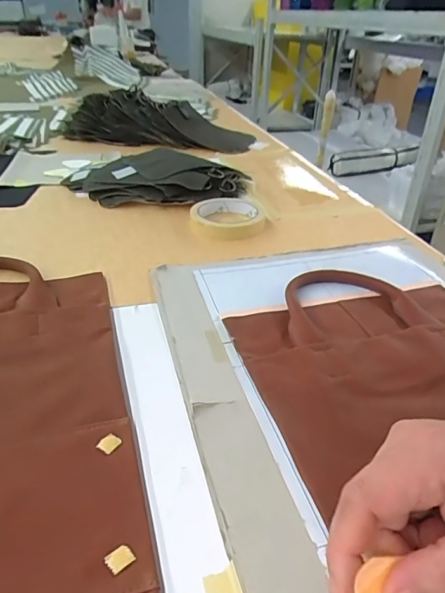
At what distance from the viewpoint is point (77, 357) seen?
1.165 feet

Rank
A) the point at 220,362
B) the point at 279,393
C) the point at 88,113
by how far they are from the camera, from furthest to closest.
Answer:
the point at 88,113 > the point at 220,362 > the point at 279,393

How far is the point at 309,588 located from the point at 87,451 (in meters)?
0.148

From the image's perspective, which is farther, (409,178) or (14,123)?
(409,178)

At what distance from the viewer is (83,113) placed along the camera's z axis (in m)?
0.894

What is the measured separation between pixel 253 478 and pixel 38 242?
379 millimetres

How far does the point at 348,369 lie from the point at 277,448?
90 millimetres

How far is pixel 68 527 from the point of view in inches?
9.38

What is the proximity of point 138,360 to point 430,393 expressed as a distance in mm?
226

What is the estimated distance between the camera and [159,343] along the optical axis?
0.387 m

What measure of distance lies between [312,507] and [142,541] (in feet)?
0.317

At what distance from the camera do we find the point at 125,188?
64.3cm

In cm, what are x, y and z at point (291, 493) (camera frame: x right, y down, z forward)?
(4.1, 11.7, 26.5)

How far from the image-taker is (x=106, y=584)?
0.216m

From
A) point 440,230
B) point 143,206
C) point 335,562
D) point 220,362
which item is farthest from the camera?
point 440,230

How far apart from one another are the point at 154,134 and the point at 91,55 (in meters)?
0.996

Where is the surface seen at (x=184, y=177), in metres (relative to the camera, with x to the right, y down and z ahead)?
(-0.055, -0.170, 0.636)

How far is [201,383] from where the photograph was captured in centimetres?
33.5

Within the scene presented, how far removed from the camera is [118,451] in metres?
0.281

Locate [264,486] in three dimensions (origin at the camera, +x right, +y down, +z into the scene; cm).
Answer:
(2.5, 11.4, 26.7)

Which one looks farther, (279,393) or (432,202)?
(432,202)

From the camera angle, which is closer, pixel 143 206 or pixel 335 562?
pixel 335 562

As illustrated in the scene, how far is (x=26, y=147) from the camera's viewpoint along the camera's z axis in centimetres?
86.7
